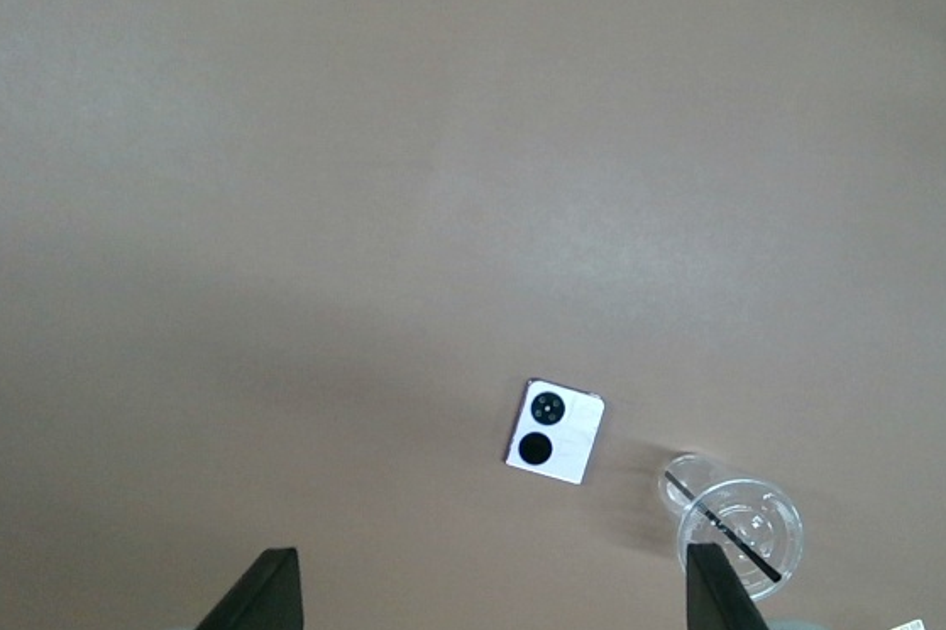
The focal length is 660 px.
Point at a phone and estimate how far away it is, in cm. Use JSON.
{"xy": [554, 432], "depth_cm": 61.6}
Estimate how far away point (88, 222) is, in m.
0.596
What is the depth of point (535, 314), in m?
0.621
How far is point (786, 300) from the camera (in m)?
0.630
